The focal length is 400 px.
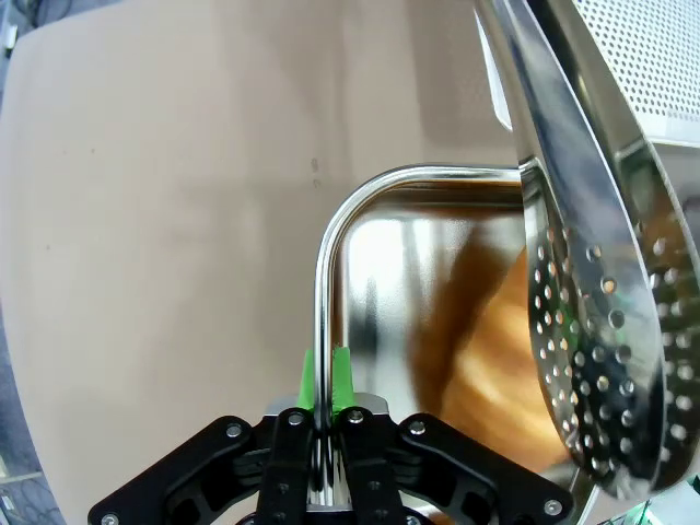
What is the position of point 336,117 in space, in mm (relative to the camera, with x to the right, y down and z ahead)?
(-10, -115, 291)

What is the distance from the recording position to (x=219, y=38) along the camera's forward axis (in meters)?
0.277

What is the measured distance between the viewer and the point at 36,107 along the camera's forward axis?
0.874 feet

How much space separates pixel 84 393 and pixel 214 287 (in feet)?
0.562

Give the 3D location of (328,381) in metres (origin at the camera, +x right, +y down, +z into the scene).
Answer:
(-0.007, 0.037, 0.126)

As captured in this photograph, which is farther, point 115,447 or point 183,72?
point 115,447

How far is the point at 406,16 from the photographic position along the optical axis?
28.6 centimetres

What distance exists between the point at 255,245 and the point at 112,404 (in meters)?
0.199

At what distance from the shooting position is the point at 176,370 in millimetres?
301

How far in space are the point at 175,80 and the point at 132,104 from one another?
0.042m

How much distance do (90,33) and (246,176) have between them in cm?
21.8

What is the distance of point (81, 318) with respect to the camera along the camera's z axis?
0.953 feet

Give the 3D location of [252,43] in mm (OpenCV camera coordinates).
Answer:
(-78, -181, 279)

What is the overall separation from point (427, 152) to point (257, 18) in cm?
18.0

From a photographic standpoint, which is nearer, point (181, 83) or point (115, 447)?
point (181, 83)

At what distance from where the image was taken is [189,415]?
30.5 cm

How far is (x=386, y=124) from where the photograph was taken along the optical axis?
0.965 ft

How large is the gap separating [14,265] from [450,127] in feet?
1.346

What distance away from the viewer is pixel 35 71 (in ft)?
0.858

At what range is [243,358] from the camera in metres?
0.304

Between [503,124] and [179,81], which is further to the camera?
[503,124]
